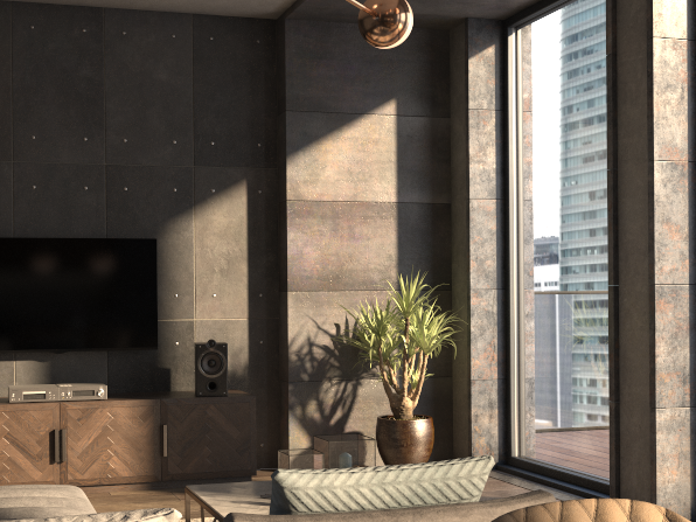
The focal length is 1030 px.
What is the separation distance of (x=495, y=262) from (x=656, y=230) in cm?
192

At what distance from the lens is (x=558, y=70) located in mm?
6503

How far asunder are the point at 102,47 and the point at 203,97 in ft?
2.40

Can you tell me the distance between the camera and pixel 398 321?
22.5 ft

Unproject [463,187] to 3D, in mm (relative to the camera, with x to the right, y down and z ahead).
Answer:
(772, -494, 7093)

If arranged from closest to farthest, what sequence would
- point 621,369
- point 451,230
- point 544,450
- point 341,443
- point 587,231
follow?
point 341,443 < point 621,369 < point 587,231 < point 544,450 < point 451,230

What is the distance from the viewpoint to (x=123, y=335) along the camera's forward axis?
653 cm

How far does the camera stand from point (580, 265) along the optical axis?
6.25 metres

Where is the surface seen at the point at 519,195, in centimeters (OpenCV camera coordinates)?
(112, -43, 693)

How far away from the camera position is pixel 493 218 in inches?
275

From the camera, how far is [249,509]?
401 cm

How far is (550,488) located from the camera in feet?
20.4

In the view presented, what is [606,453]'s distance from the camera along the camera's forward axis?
5986 millimetres

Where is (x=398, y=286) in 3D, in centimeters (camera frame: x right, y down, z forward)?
(34, 18, 710)

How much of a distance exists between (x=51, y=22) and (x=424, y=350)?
3.16 metres

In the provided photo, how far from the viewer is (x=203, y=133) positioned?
6858 millimetres

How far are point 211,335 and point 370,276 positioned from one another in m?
1.15

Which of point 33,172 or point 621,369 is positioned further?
point 33,172

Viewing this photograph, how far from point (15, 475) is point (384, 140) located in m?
3.26

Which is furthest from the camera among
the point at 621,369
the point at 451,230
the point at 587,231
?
the point at 451,230

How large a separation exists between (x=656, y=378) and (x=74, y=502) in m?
2.85

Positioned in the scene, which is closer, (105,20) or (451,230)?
(105,20)

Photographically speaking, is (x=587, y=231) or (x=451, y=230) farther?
(x=451, y=230)
